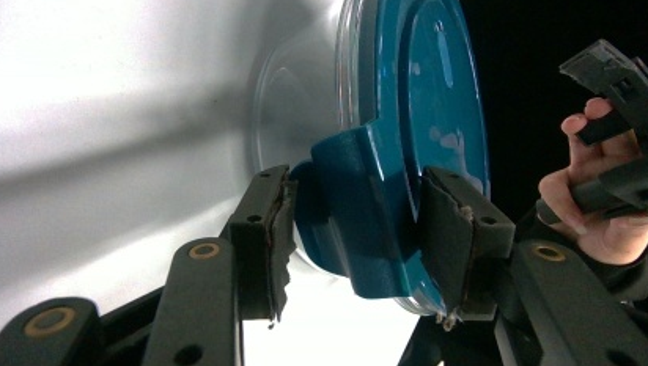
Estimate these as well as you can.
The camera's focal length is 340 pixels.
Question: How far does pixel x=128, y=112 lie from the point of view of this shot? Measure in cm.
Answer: ~10.1 cm

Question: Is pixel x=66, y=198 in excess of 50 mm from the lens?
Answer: Yes

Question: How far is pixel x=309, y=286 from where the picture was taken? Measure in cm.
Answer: ~16.4 cm

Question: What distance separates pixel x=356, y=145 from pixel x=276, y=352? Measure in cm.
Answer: ~10.7 cm

